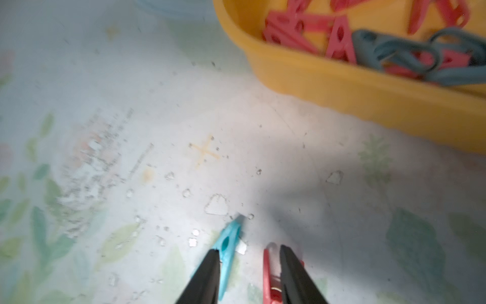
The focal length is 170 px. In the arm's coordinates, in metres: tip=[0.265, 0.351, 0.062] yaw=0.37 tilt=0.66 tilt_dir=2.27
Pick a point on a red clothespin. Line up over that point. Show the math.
Red clothespin: pixel (340, 50)
Where the gripper would land: (259, 233)
Gap right in the picture ≈ 0.065 m
Gap up in the picture ≈ 0.130 m
Picture right, in the arm's axes = (cos(yaw), sin(yaw)) = (cos(0.37), sin(0.37)) = (0.932, 0.362)
Picture up, in the arm's axes = (-sin(yaw), cos(yaw)) = (-0.362, 0.932)
Move = gap right × picture right + gap up × picture up = 0.065 × (0.932, 0.362) + 0.130 × (-0.362, 0.932) = (0.014, 0.145) m
New position = tip + move = (0.265, 0.351) + (0.014, 0.145) = (0.279, 0.496) m
Distance to move = √(0.014² + 0.145²) = 0.146 m
Lined up already (within 0.02 m)? 0.146 ≥ 0.02, so no
